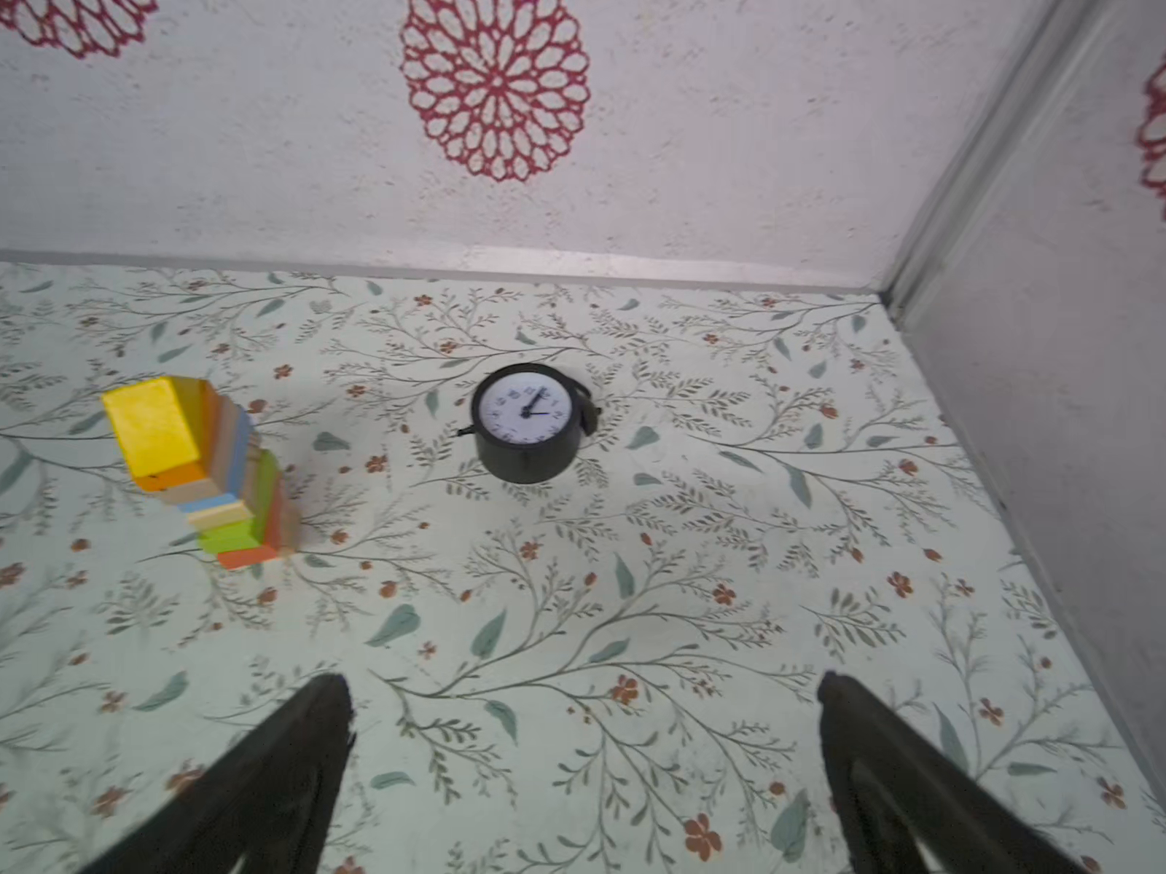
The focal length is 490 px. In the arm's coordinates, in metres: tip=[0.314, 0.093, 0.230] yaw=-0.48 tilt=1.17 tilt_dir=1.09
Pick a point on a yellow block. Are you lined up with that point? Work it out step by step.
Yellow block: pixel (152, 423)
Where the gripper would land if it went straight down: (583, 812)
Offset right in the image ≈ -0.215 m
Offset up in the image ≈ 0.138 m
Image right, in the arm's axes = (cos(yaw), sin(yaw)) = (cos(-0.48), sin(-0.48)) = (0.887, -0.462)
Image up, in the arm's axes = (-sin(yaw), cos(yaw)) = (0.462, 0.887)
Move = offset right × image right + offset up × image up = -0.215 × (0.887, -0.462) + 0.138 × (0.462, 0.887) = (-0.127, 0.222) m
Target = tip + move = (0.314, 0.093) + (-0.127, 0.222) = (0.187, 0.315) m
Length of the move = √((-0.127)² + 0.222²) = 0.256 m
Lined up (within 0.02 m)? 0.256 ≥ 0.02, so no
